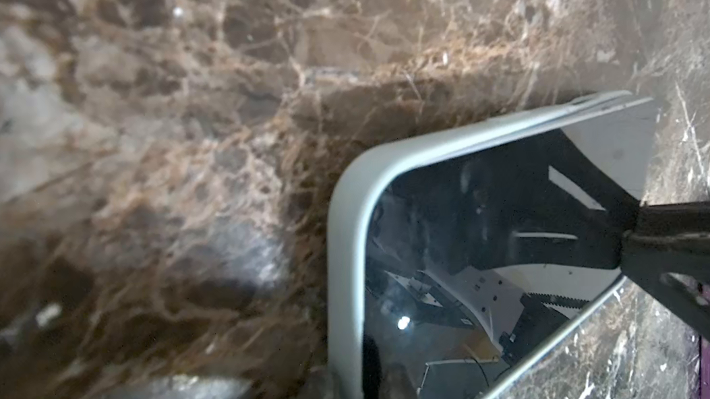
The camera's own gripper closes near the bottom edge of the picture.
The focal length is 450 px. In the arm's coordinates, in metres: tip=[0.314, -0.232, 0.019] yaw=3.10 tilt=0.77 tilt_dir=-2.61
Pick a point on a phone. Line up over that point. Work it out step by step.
Phone: at (482, 217)
Spot straight below the gripper: (353, 396)
Error right in the image ≈ 0.039 m
Error up in the image ≈ 0.030 m
Image right, in the arm's axes = (cos(yaw), sin(yaw)) = (cos(3.10), sin(3.10)) = (-0.999, 0.042)
Image up, in the arm's axes = (-sin(yaw), cos(yaw)) = (-0.042, -0.999)
Move = error right · image right + error up · image up = 0.039 · (-0.999, 0.042) + 0.030 · (-0.042, -0.999) = (-0.040, -0.028) m
Target = tip + move = (0.314, -0.232) + (-0.040, -0.028) = (0.274, -0.260) m
Length of the move = √((-0.040)² + (-0.028)²) = 0.049 m
Lined up before moving (within 0.02 m)? 0.049 ≥ 0.02, so no
